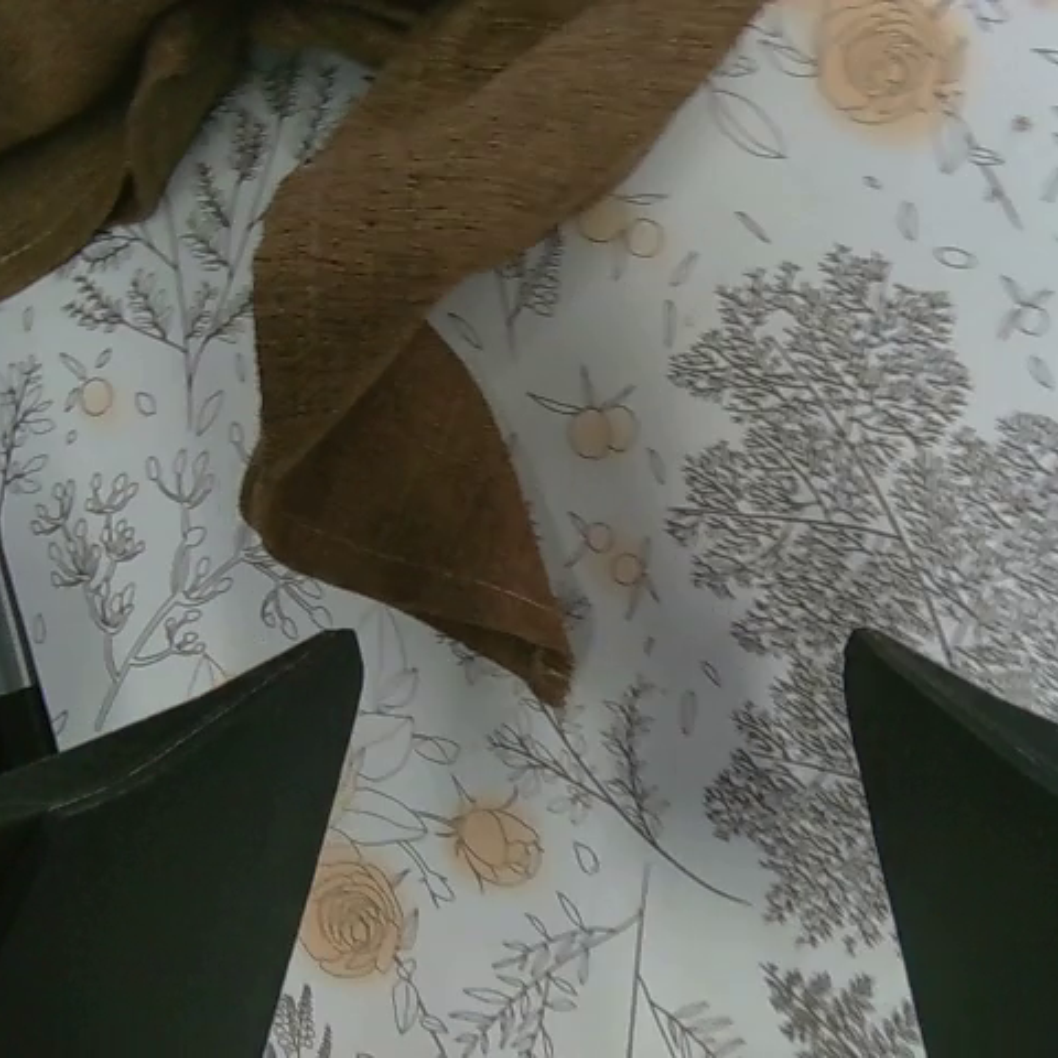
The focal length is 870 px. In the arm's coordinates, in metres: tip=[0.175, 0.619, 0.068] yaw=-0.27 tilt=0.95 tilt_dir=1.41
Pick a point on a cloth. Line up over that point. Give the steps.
Cloth: pixel (56, 115)
Spot straight below the gripper: (628, 639)
Gap right in the image: about -0.120 m
Gap up in the image: about 0.113 m
Image right, in the arm's axes = (cos(yaw), sin(yaw)) = (cos(-0.27), sin(-0.27)) = (0.964, -0.267)
Image up, in the arm's axes = (-sin(yaw), cos(yaw)) = (0.267, 0.964)
Move = gap right * image right + gap up * image up = -0.120 * (0.964, -0.267) + 0.113 * (0.267, 0.964) = (-0.086, 0.141) m
New position = tip + move = (0.175, 0.619) + (-0.086, 0.141) = (0.089, 0.760) m
Length of the move = sqrt((-0.086)^2 + 0.141^2) = 0.165 m
Already lined up (within 0.02 m)? 0.165 >= 0.02, so no
